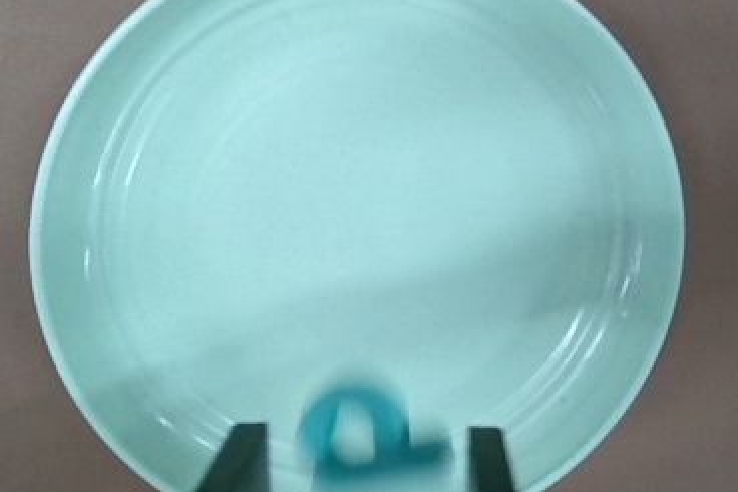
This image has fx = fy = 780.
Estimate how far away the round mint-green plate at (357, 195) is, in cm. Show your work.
True size ~ 19.6 cm
Edges: (60, 111), (655, 356)
Size in pixels = sqrt((655 - 60)**2 + (356 - 111)**2) = 643 px
Depth = focal length * true size / size in pixels = 780 * 19.6 / 643 = 23.8 cm
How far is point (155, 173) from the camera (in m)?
0.241
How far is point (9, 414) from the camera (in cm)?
26.2
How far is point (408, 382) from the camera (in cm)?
26.8
